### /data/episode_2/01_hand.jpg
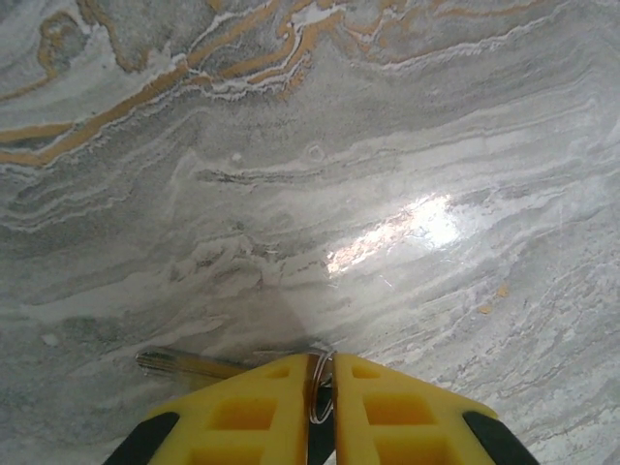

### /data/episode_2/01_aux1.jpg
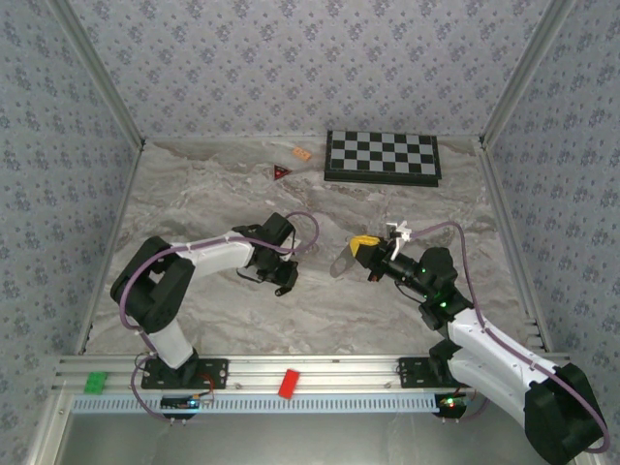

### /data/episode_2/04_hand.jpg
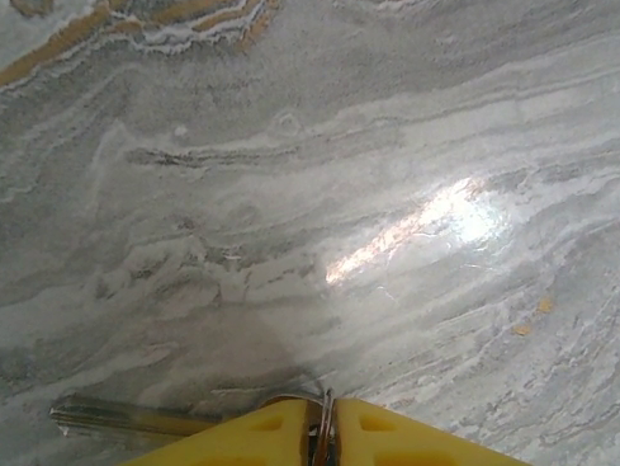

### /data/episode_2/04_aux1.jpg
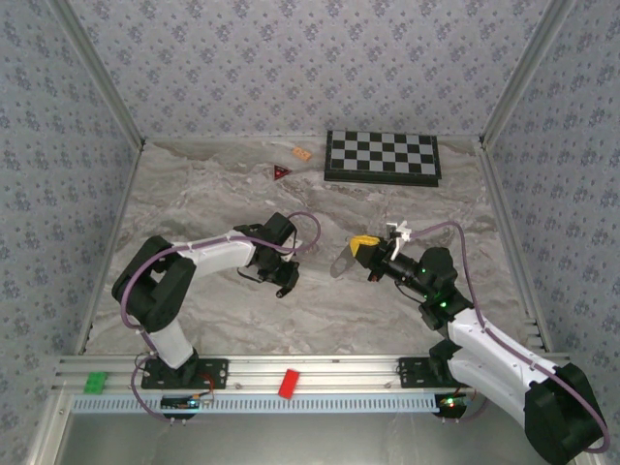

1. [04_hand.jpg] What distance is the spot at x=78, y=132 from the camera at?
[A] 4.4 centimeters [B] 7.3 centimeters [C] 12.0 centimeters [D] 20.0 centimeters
B
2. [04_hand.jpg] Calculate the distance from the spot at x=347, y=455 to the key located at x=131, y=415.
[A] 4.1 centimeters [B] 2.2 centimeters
A
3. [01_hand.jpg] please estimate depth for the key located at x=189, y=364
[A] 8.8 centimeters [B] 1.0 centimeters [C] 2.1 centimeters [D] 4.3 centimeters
A
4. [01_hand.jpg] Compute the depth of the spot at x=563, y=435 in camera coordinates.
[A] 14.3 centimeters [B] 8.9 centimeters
A
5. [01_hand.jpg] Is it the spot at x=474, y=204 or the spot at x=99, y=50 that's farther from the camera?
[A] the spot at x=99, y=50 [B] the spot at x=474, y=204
B
